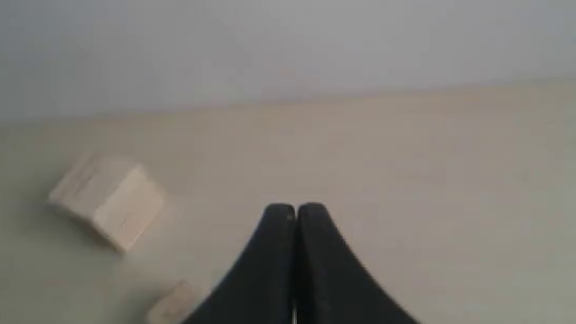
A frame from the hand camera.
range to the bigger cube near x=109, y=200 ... 21.4 inches
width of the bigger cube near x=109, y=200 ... 4.2 inches
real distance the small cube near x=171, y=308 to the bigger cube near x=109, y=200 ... 5.3 inches
